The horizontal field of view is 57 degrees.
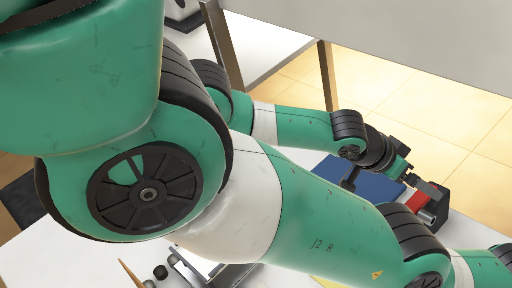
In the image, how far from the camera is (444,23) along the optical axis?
74.6 cm

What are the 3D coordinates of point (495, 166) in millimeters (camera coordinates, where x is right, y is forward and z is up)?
(1139, 2226, -107)

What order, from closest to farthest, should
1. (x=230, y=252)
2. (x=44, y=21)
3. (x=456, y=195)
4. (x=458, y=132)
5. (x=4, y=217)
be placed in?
(x=44, y=21) < (x=230, y=252) < (x=456, y=195) < (x=458, y=132) < (x=4, y=217)

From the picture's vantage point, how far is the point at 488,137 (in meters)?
2.370

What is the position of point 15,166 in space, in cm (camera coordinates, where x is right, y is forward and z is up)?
(-156.9, 305.4, -14.7)

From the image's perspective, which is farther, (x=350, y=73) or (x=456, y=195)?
(x=350, y=73)

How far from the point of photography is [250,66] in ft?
6.319

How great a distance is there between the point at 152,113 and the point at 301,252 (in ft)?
0.562

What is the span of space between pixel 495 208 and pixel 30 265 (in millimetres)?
1844

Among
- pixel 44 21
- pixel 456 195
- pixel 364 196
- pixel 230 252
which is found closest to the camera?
pixel 44 21

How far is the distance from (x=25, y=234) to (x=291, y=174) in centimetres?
116.1

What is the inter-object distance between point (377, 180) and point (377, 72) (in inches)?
78.54

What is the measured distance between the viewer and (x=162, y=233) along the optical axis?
0.263 meters

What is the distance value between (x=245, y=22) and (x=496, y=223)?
1433 millimetres

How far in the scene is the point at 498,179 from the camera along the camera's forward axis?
2.167 meters

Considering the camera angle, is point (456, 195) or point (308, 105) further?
point (308, 105)

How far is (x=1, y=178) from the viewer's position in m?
2.990

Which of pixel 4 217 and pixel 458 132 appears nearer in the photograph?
pixel 458 132

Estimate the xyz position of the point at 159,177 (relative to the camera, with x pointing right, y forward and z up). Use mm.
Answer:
(-47, 229, -16)

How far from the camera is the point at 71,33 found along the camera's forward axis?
16.8 cm

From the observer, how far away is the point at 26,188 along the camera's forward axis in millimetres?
1954

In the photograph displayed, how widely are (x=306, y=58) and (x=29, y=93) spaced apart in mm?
3173

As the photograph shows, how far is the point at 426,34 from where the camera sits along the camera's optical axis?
2.572ft
